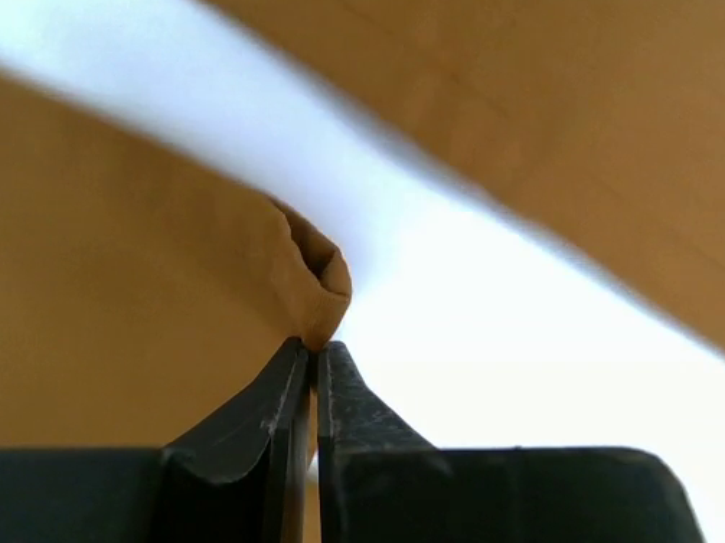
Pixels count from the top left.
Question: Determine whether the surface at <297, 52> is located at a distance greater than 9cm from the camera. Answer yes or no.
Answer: yes

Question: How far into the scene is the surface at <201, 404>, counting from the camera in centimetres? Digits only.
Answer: 18.1

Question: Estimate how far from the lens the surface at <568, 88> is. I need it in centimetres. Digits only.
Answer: 15.4

